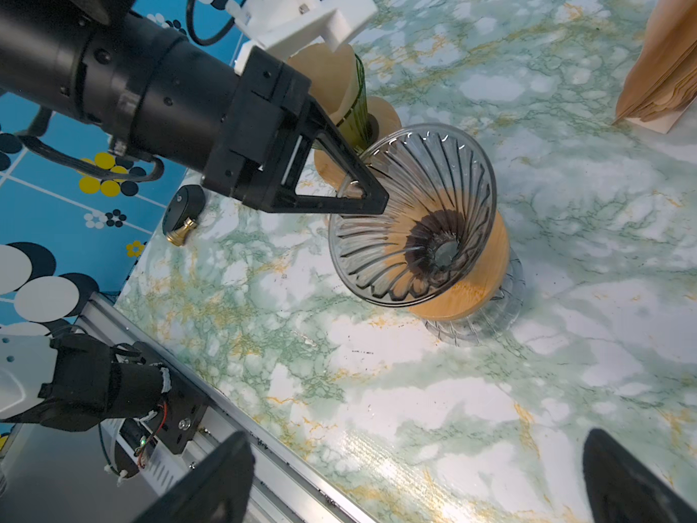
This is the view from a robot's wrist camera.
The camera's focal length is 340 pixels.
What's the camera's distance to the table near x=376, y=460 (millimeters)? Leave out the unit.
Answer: 336
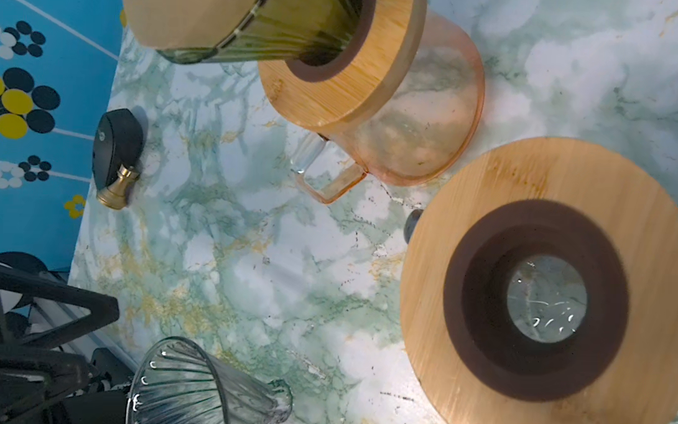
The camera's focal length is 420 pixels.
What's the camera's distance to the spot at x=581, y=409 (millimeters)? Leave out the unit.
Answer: 105
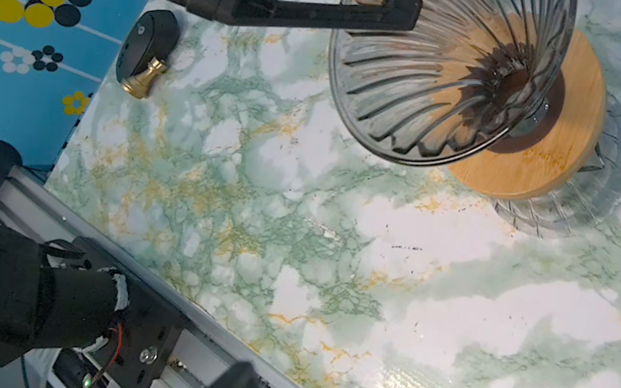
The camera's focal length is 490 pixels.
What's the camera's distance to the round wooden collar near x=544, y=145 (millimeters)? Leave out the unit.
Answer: 220
